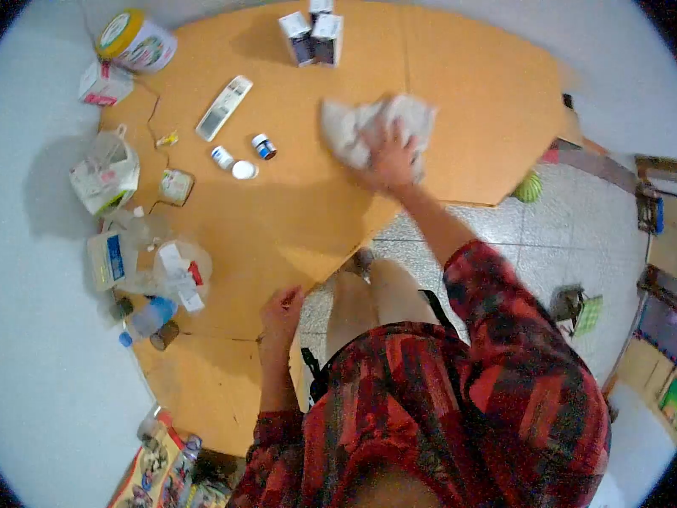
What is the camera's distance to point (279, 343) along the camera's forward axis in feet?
1.335

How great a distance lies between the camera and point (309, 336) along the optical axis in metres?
1.364

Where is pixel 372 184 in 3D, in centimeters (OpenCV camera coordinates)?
(6.2, -12.6, 46.0)

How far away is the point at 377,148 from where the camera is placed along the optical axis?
449 millimetres

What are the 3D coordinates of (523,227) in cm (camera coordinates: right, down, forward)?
(106.9, -15.4, 121.4)

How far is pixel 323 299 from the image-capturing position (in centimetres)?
133.4

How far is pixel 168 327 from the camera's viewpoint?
0.559 metres

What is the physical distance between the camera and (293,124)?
1.565ft

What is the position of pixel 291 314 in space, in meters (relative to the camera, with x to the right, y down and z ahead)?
(-0.081, 0.104, 0.432)

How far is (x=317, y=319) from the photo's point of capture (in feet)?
4.434

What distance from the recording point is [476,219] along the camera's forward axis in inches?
47.58

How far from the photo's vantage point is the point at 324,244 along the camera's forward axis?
0.535 metres

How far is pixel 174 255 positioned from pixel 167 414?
2.540 ft
